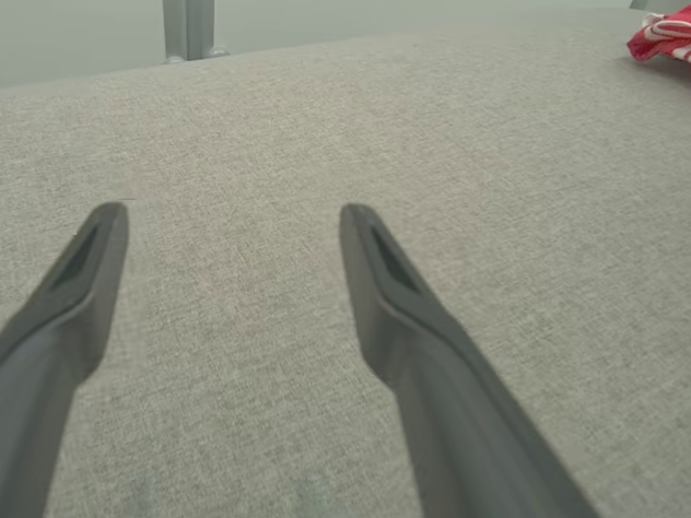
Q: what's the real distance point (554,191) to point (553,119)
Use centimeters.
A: about 8.3 cm
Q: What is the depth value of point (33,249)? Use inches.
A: about 7.9 in
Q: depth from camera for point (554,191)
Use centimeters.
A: about 29.2 cm
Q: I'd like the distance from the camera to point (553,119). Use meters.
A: about 0.353 m
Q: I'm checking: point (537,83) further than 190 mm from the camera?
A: yes
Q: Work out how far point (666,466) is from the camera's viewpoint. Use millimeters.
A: about 198 mm
